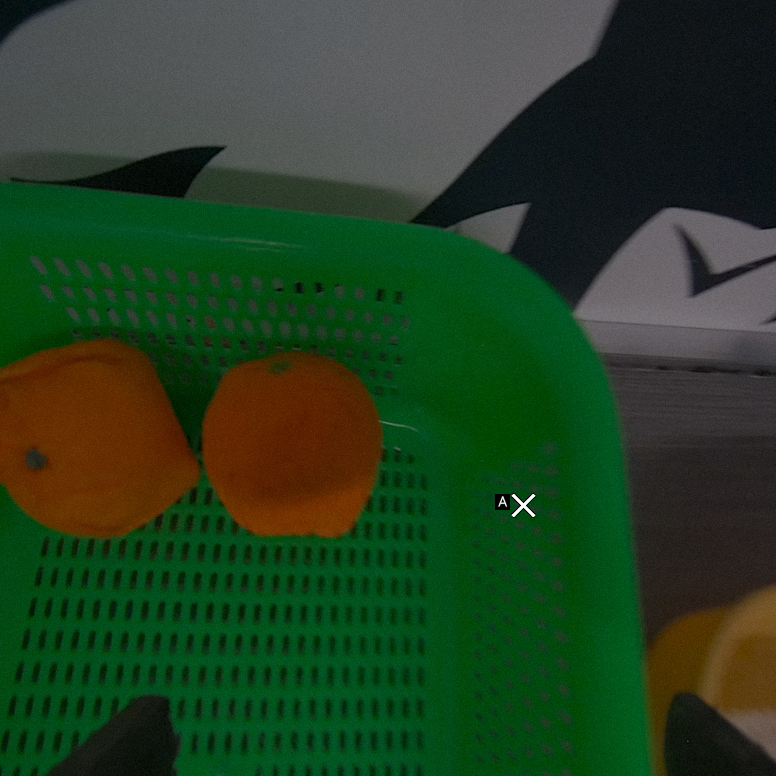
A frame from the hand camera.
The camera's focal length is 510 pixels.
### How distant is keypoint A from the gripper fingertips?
The gap is 10.5 cm.

